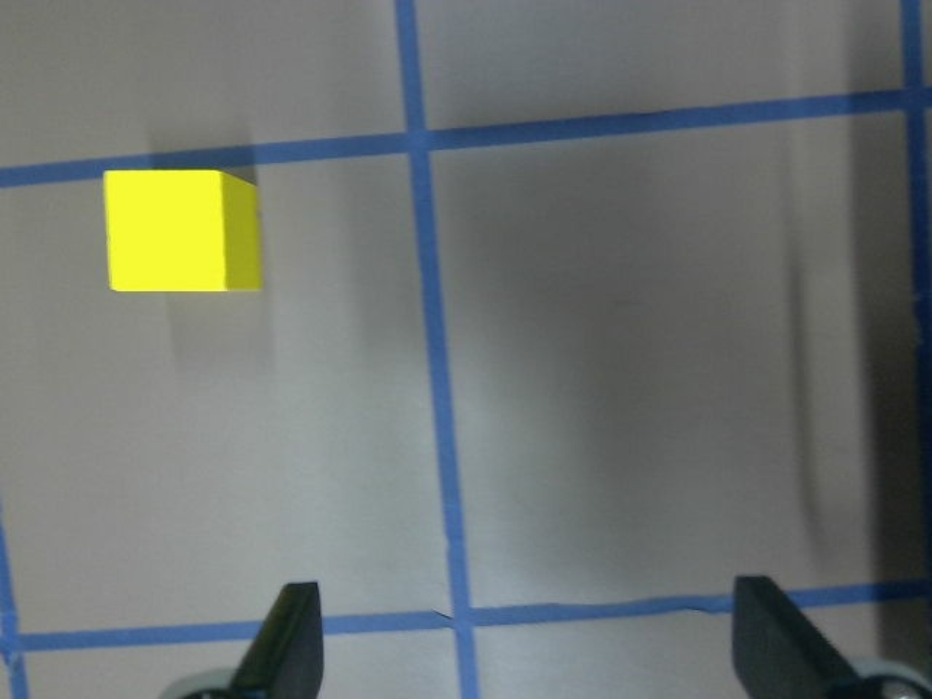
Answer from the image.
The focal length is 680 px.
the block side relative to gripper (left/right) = left
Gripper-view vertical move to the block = up
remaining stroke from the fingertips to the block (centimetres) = 13.8
